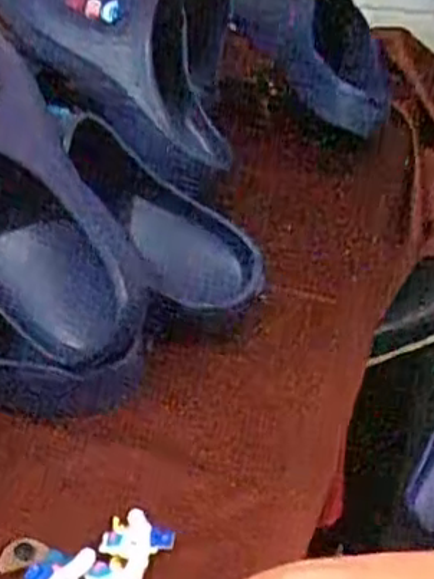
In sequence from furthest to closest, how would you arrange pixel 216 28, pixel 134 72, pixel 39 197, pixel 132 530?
1. pixel 216 28
2. pixel 134 72
3. pixel 39 197
4. pixel 132 530

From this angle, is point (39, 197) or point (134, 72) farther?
point (134, 72)

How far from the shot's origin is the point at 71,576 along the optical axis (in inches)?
18.38

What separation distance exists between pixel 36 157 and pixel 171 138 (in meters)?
0.286

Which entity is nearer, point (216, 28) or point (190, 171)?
point (190, 171)

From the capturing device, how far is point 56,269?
593 mm

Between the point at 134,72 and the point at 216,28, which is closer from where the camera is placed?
the point at 134,72

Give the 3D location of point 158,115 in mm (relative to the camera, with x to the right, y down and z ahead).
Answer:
(-56, -162, 812)

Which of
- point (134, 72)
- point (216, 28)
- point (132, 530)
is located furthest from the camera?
point (216, 28)

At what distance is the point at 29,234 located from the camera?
58.1 cm

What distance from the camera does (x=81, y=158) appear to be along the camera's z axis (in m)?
0.635

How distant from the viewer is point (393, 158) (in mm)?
1007

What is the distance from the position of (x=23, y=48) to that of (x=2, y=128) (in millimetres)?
327

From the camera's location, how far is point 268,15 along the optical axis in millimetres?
979

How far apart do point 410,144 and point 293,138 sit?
149 millimetres

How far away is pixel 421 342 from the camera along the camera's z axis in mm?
1004

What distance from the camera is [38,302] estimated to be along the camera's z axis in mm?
598

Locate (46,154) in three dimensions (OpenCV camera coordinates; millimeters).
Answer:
(-114, -90, 569)

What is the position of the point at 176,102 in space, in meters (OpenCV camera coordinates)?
(-0.041, -0.179, 0.841)

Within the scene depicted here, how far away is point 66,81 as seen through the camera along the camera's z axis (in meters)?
0.847

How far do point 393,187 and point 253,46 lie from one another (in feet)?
0.763

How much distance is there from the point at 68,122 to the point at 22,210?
97 millimetres

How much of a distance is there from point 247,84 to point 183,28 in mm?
164
